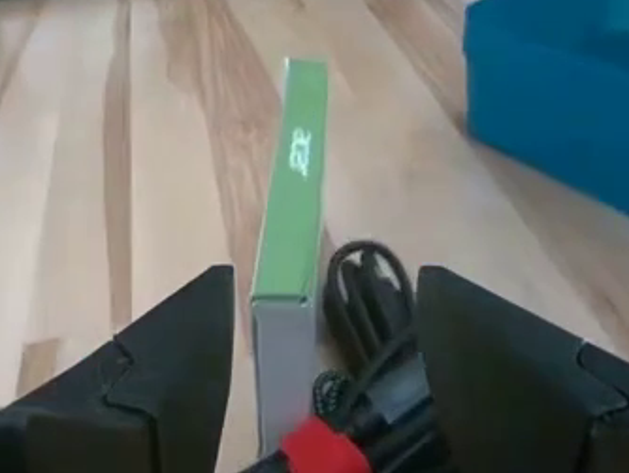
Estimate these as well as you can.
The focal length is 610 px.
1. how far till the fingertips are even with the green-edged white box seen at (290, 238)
4.8 centimetres
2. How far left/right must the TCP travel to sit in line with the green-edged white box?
left by 0.5 centimetres
